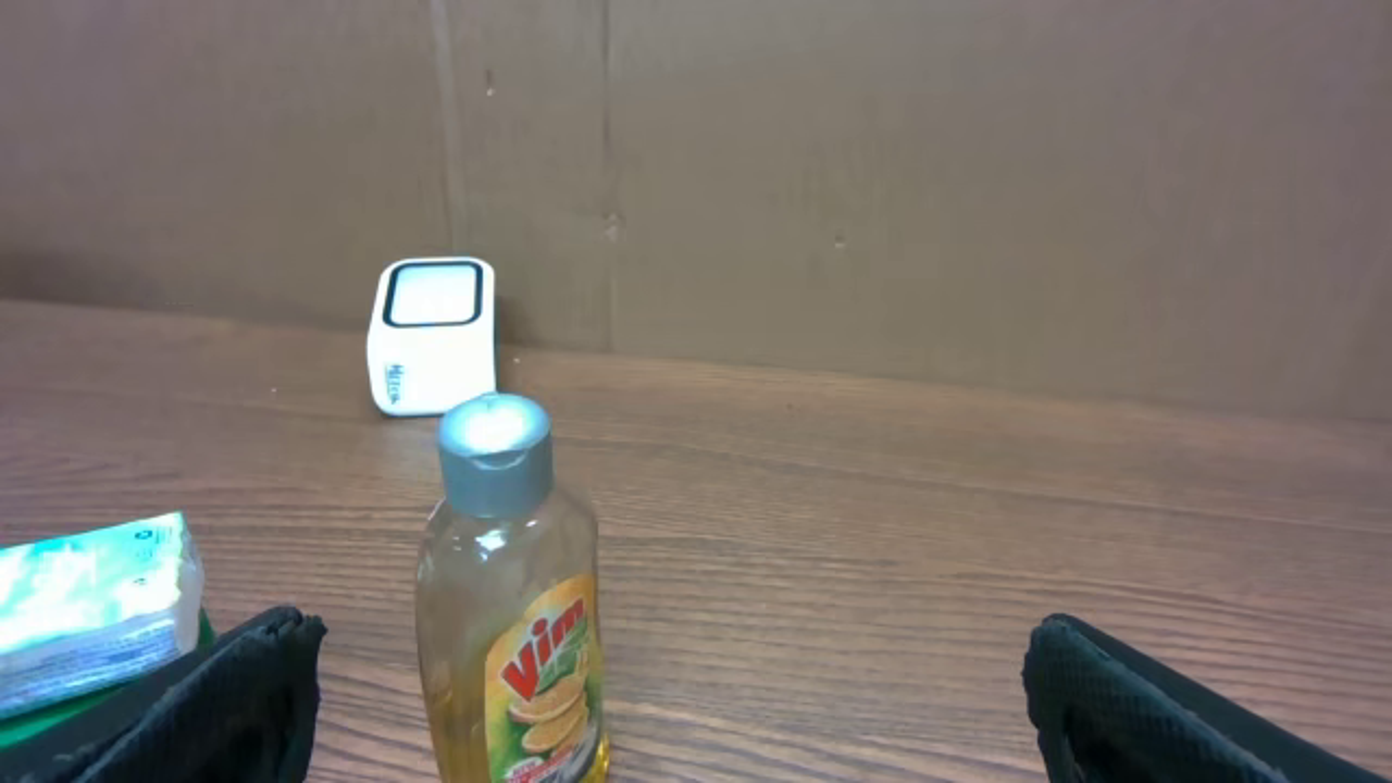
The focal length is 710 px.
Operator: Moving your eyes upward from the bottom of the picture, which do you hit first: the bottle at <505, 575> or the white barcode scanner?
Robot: The bottle.
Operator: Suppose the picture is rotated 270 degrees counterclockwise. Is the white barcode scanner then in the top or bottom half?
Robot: Top.
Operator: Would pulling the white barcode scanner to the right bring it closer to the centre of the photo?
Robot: Yes.
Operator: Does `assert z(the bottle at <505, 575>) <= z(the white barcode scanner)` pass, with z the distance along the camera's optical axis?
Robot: Yes.
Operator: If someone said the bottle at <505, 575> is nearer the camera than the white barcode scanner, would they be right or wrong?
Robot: Right.
